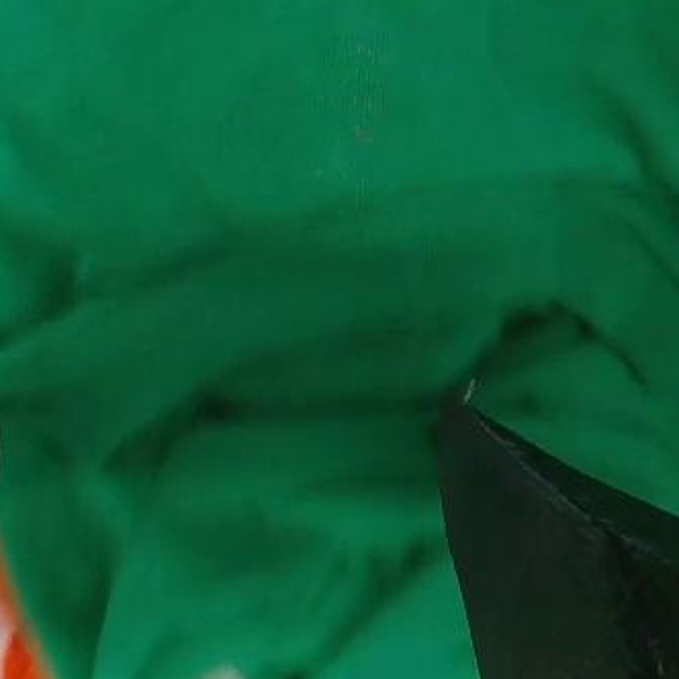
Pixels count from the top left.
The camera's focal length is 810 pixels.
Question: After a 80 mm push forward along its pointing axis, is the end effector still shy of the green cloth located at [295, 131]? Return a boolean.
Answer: false

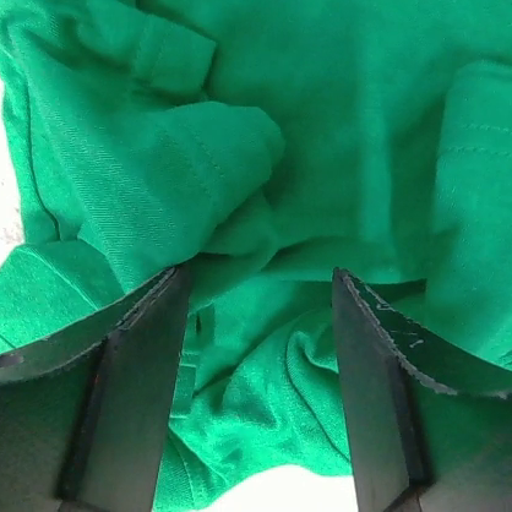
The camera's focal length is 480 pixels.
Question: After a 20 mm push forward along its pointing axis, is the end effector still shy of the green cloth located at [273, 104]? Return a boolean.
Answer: true

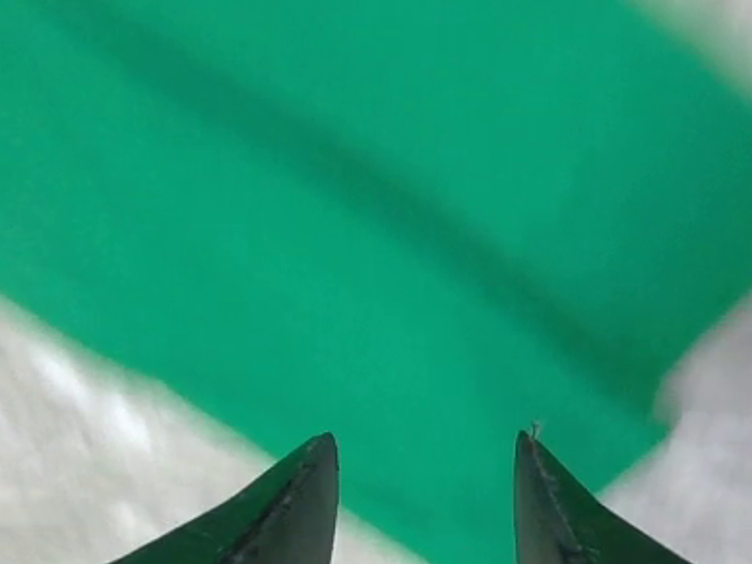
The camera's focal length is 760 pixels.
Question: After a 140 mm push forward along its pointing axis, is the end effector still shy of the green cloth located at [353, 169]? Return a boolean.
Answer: false

